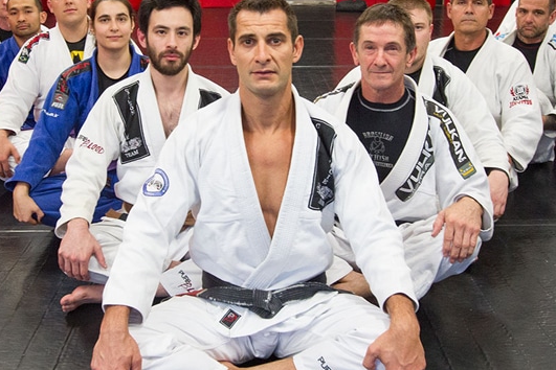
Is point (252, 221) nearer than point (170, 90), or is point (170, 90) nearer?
point (252, 221)

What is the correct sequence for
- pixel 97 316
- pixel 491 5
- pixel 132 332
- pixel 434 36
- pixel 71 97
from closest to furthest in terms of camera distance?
1. pixel 132 332
2. pixel 97 316
3. pixel 71 97
4. pixel 491 5
5. pixel 434 36

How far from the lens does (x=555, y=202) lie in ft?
11.9

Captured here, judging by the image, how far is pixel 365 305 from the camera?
6.61 feet

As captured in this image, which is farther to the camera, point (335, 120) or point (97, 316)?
point (97, 316)

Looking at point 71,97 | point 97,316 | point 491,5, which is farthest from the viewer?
point 491,5

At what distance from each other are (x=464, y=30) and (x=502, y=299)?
149cm

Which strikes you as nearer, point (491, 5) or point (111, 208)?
point (111, 208)

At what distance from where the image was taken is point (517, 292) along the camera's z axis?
2.68m

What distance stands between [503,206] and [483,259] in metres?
0.32

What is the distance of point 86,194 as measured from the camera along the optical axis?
2.48m

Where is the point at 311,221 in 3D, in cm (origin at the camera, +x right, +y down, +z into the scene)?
(9, 10, 200)

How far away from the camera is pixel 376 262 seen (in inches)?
75.1

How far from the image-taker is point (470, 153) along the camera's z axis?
8.06ft

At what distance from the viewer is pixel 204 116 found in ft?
6.74

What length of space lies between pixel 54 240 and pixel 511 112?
2160mm

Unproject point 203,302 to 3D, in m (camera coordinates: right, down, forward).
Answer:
(-0.21, 0.33, 2.08)

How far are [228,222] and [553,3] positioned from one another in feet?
9.64

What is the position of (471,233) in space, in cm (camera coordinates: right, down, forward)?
(59, 15, 228)

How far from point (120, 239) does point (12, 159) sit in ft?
4.17

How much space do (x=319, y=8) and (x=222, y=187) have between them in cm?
1117

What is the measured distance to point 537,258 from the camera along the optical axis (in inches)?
117

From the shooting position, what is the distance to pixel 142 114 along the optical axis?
265cm
